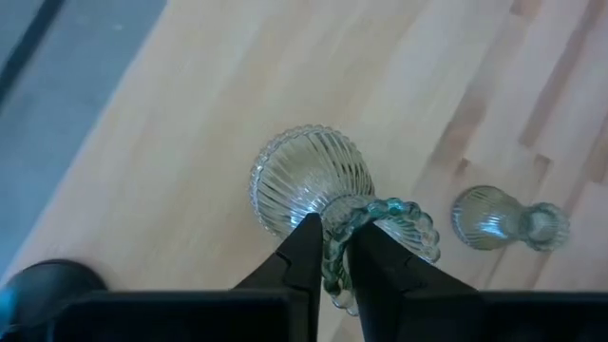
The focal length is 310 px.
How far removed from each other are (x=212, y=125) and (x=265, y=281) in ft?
0.497

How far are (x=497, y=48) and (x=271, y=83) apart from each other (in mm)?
290

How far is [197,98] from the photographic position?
0.195 meters

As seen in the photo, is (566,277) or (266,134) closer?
(266,134)

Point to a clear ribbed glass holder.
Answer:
(309, 176)

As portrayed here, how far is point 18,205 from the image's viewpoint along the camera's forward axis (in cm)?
113.0

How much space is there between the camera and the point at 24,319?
16.5cm

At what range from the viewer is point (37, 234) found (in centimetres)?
18.9

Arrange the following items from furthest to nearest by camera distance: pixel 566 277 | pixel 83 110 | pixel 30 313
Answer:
pixel 83 110, pixel 566 277, pixel 30 313

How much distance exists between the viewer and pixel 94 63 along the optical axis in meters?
1.147

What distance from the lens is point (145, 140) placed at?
0.634 ft

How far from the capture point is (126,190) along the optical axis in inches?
7.53

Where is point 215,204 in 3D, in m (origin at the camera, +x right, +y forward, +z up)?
(-0.057, 0.191, -0.019)

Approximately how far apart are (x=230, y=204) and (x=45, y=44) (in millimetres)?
1439

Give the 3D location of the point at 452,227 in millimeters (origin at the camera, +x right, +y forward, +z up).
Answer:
(158, 332, -58)

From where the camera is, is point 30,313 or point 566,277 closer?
point 30,313

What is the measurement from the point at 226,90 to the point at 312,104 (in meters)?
0.055

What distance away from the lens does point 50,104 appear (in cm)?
114.2
